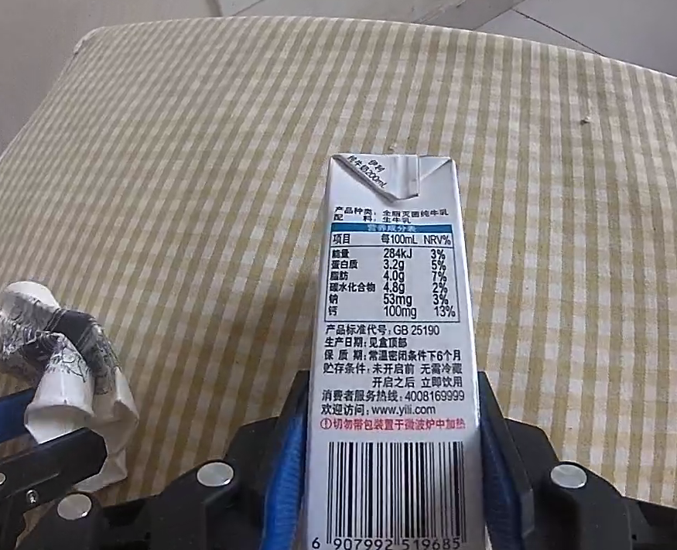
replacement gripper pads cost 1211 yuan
The crumpled cup at (59, 367) is how far from the camera in inches? Tell me briefly. -> Looks like 5.9 inches.
How far back from the lens is point (53, 247) in inches? Tell me briefly. -> Estimated at 9.0 inches.
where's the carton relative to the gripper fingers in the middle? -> between the two fingers
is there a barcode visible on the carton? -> yes
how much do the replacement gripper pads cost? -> 1211 yuan
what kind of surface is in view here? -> beige and white checkered cloth
Going by depth from the camera, is point (462, 96) the nearer one relative to point (589, 356)? Reply YES or NO. -> NO
